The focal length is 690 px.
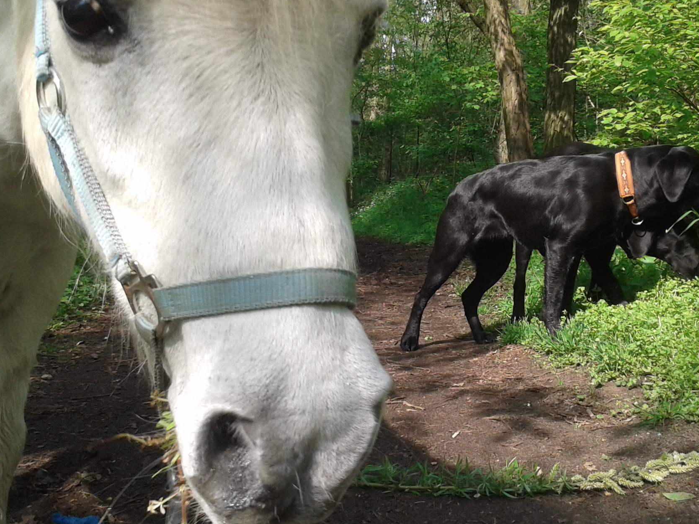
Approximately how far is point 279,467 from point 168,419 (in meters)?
1.03

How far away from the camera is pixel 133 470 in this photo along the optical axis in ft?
11.8

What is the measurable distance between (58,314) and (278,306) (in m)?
6.14

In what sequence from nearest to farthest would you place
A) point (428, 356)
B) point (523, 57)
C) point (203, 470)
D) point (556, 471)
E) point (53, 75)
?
point (203, 470)
point (53, 75)
point (556, 471)
point (428, 356)
point (523, 57)

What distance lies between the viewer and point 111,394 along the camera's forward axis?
484 cm

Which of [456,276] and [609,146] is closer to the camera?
[609,146]

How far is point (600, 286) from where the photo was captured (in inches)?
230

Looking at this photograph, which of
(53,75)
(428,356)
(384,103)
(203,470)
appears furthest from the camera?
(384,103)

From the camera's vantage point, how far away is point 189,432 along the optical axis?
1128mm

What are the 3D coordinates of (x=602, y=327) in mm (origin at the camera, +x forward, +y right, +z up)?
(4995, 1891, -493)

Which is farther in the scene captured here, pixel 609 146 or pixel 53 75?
pixel 609 146

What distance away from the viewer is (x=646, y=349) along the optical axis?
4.42 meters

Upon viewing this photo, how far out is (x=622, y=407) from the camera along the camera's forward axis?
160 inches

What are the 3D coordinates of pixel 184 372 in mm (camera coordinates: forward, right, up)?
(1214, -279, -190)

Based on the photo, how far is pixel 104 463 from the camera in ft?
12.1

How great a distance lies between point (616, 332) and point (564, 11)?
514 centimetres

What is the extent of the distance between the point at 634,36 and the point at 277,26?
5.57 m

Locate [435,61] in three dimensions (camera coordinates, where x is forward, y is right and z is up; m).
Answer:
(14.10, 1.78, 4.10)

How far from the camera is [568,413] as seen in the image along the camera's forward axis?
13.8 feet

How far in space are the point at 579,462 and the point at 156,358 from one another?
2.80 m

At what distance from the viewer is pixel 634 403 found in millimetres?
4067

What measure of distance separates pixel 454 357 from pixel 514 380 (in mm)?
890

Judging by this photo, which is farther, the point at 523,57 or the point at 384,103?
the point at 384,103
